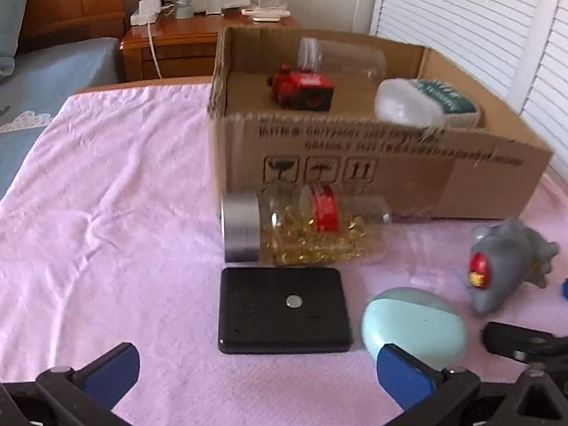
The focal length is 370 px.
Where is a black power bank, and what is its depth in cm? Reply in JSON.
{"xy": [272, 310], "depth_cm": 18.6}
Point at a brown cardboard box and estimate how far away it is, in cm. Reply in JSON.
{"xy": [484, 173], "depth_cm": 21.3}
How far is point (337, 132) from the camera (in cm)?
18.7
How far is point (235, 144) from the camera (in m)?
0.189
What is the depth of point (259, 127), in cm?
18.2
